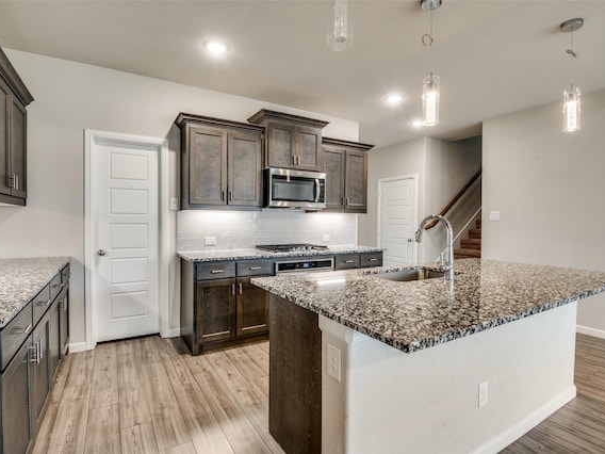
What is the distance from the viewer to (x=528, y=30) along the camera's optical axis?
2.52 m

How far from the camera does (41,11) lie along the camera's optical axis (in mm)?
2289

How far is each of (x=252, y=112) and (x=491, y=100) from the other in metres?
2.83

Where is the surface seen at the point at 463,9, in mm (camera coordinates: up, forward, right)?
(1464, 2266, 1081)

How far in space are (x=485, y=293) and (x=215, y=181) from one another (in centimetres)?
261

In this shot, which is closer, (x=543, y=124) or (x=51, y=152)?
(x=51, y=152)

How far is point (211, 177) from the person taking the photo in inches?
132

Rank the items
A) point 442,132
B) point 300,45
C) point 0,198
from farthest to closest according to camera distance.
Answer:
point 442,132
point 300,45
point 0,198

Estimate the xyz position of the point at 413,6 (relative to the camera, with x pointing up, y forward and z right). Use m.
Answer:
(1.47, 2.25, 0.74)

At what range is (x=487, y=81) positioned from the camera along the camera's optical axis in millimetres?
3455

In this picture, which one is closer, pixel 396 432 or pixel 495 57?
pixel 396 432

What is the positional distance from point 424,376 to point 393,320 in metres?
0.53

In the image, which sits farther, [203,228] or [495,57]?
[203,228]

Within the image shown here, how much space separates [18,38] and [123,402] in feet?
9.66

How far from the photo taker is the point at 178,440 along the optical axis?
187 centimetres

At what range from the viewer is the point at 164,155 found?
345 cm

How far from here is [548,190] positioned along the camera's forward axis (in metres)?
4.09

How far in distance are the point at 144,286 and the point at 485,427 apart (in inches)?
124

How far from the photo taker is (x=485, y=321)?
1140mm

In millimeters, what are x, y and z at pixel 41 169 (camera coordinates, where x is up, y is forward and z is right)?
(511, 2934, -2347)

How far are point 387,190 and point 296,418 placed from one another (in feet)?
18.1

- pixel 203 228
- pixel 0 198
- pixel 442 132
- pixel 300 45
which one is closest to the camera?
pixel 0 198

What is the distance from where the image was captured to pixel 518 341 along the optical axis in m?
1.88
